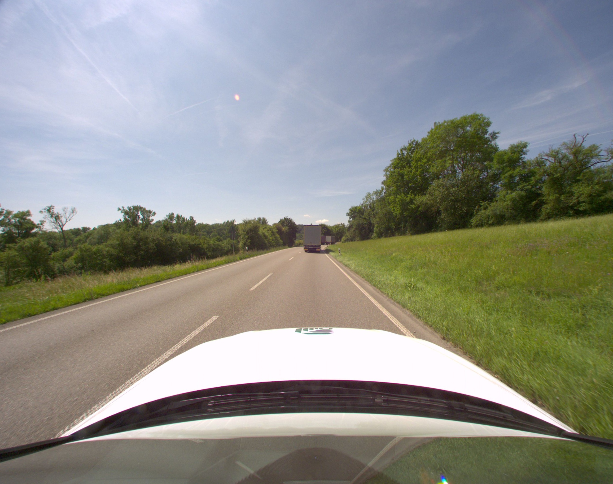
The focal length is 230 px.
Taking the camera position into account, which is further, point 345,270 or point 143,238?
point 143,238

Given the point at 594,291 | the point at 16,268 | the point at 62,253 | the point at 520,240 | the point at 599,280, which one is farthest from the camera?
the point at 62,253

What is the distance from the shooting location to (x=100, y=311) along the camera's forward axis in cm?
516

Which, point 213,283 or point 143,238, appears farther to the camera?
point 143,238

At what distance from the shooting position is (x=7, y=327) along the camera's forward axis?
14.1 feet

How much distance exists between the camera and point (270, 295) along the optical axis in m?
6.68

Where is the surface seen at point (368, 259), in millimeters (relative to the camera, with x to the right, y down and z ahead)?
(4169, 1353, 16527)

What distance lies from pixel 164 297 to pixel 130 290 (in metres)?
2.12

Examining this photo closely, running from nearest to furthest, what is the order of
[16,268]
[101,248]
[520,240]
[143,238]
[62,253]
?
[520,240] → [16,268] → [62,253] → [101,248] → [143,238]

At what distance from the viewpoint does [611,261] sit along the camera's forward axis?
5.56m

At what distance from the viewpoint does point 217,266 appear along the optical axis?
48.0 feet

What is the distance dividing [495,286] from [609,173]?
75.4 ft

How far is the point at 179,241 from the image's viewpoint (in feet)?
169

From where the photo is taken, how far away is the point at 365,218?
229 ft

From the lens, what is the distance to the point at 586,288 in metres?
4.89

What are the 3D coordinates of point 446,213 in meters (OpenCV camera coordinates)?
(20.52, -4.09, 34.60)

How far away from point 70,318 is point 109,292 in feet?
8.05

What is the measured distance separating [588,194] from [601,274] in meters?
21.2

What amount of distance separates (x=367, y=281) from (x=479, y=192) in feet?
118

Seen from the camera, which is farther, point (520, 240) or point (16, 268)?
point (16, 268)

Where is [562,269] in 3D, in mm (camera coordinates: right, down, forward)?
(6561, 739, 5980)

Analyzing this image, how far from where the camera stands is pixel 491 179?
99.6 feet

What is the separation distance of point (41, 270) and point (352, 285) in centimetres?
3765
